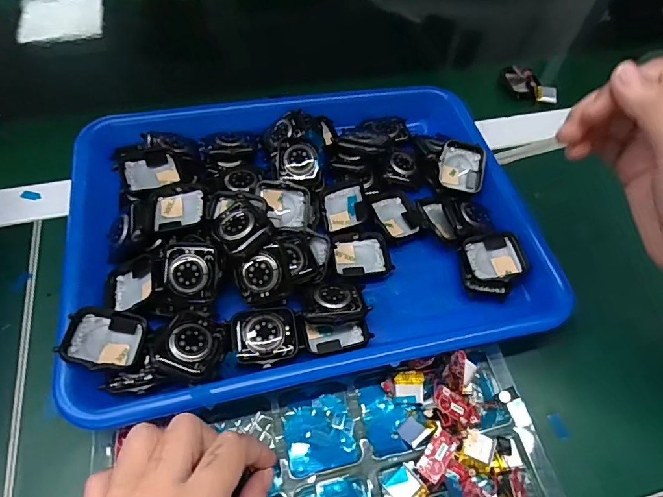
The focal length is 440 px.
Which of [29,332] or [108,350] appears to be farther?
[29,332]

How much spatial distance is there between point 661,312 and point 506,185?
0.155m

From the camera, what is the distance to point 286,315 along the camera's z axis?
0.283 metres

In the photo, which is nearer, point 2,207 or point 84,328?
point 84,328

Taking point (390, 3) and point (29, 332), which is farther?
point (390, 3)

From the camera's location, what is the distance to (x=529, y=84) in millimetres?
478

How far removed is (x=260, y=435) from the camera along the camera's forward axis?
0.889ft

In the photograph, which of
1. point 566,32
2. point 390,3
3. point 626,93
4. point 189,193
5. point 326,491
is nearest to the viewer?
point 626,93

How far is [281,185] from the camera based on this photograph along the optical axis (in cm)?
33.4

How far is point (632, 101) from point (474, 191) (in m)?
0.145

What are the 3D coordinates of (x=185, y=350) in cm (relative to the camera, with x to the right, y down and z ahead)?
(-8.5, 5.9, 25.6)

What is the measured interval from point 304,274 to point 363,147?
119mm

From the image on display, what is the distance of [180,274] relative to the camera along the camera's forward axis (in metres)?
0.278

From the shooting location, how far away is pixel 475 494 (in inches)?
9.95

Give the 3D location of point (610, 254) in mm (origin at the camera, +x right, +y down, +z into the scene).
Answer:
(239, 5, 379)

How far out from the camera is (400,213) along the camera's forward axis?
348 mm

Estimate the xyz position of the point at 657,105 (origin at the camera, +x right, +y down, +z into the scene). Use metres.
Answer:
(0.159, -0.070, 0.215)

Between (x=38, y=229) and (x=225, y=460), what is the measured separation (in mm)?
255

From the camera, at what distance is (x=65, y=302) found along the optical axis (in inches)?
10.59

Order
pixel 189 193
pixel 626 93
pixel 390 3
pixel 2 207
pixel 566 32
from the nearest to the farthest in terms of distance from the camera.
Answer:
1. pixel 626 93
2. pixel 189 193
3. pixel 2 207
4. pixel 390 3
5. pixel 566 32

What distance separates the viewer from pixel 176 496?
0.599 feet

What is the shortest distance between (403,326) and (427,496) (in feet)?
0.337

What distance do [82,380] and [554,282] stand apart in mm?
306
